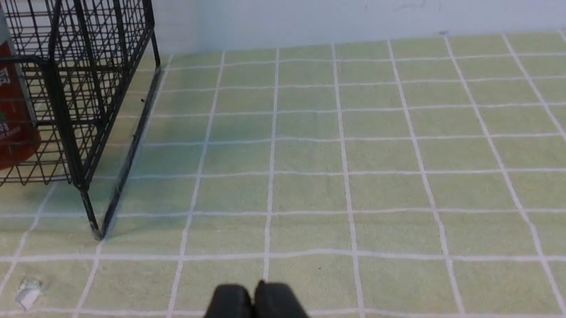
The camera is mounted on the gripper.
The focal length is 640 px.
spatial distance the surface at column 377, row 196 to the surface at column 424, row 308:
98 mm
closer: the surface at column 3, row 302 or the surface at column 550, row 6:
the surface at column 3, row 302
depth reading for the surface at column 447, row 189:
428 mm
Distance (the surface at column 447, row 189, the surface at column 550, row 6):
293 mm
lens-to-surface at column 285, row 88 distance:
556 mm
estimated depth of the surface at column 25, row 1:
590 mm
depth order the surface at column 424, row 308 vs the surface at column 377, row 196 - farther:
the surface at column 377, row 196
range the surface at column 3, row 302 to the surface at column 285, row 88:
300 mm
